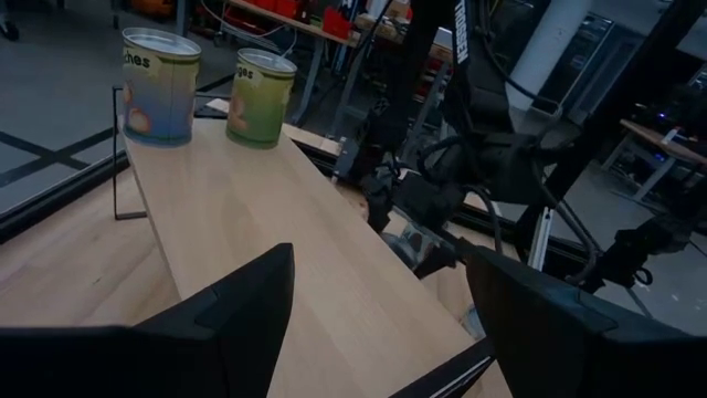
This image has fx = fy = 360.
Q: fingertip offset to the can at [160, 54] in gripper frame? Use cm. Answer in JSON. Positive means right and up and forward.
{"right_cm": -18.5, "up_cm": 7.2, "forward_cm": 24.5}
